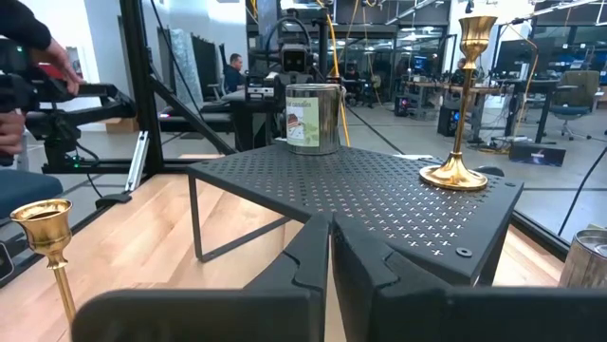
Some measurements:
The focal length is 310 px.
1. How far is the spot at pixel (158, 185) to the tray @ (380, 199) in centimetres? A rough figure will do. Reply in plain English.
Best guess: 57cm.
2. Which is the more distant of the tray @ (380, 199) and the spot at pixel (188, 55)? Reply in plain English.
The more distant is the spot at pixel (188, 55).
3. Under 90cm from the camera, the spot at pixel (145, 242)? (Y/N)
Y
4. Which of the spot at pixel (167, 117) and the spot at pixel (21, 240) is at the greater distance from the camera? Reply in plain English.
The spot at pixel (167, 117), by depth.
